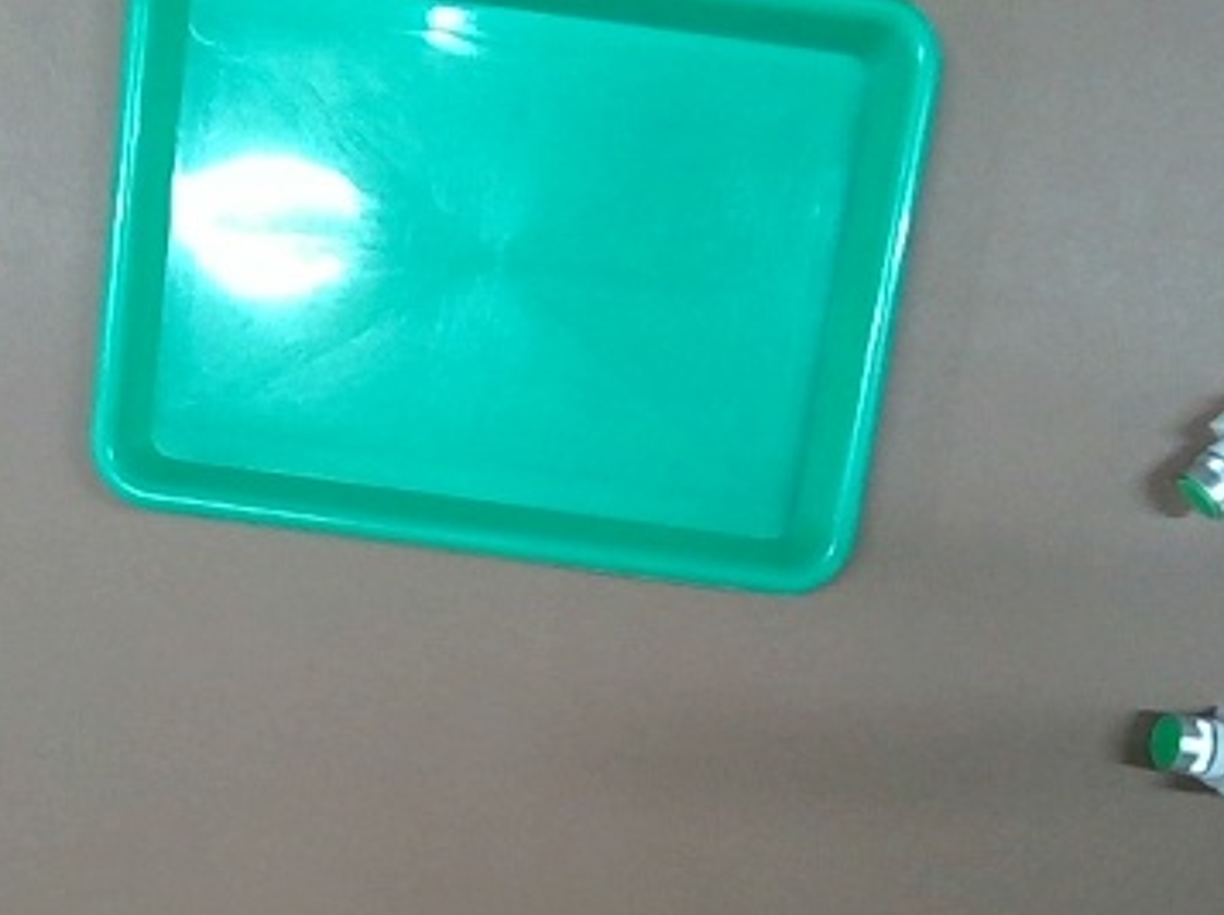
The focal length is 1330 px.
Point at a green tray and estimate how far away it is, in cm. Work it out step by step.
Pixel: (505, 251)
Endpoints: (113, 199), (892, 300)
Span in the image = √((892 - 113)² + (300 - 199)²) = 786 px
Physical span ≈ 33.4 cm
Distance = focal length · physical span / span in the image = 1330 · 33.4 / 786 = 56.5 cm
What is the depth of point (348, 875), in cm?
63.9
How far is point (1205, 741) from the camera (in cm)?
59.1
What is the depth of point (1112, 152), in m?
0.57
